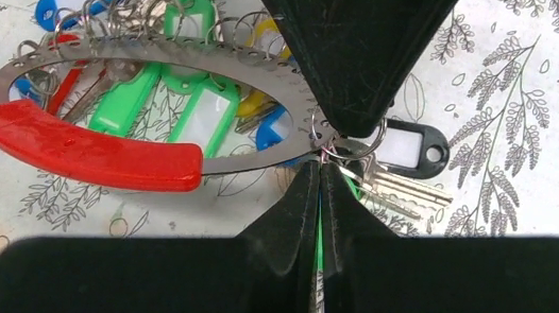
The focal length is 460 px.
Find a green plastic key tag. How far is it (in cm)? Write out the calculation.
Position in the image: (206, 118)
Edges: (187, 105), (230, 127)
Span in the image = √((230 - 187)² + (127 - 105)²) = 48 px
Actual span ≈ 2.1 cm
Distance = focal length · actual span / span in the image = 460 · 2.1 / 48 = 20.1 cm
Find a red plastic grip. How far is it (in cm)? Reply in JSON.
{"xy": [100, 158], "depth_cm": 12.8}
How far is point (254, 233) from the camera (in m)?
0.085
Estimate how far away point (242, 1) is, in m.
0.213
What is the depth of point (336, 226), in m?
0.090
